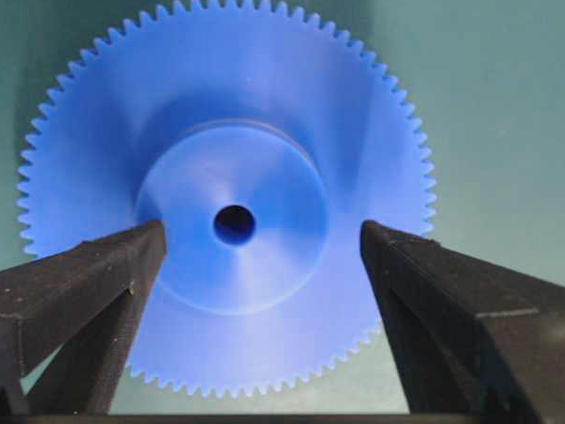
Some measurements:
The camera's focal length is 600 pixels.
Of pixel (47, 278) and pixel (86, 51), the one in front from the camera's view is pixel (47, 278).
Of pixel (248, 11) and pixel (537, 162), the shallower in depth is pixel (248, 11).
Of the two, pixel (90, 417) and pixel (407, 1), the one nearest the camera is pixel (90, 417).
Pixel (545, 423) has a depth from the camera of 8.2 centimetres.
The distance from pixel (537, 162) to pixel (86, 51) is 14.1 centimetres.
